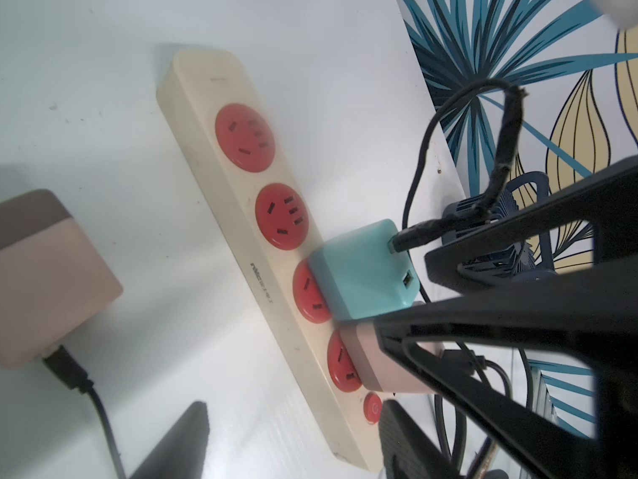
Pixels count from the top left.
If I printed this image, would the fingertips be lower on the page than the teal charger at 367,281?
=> Yes
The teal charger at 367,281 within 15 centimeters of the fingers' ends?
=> Yes
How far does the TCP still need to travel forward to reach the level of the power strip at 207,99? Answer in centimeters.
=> Roughly 10.2 centimeters
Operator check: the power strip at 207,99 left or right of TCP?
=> Left
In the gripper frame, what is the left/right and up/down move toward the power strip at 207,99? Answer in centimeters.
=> Left by 4.4 centimeters, up by 8.8 centimeters
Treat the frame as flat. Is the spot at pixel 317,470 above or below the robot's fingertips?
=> Below
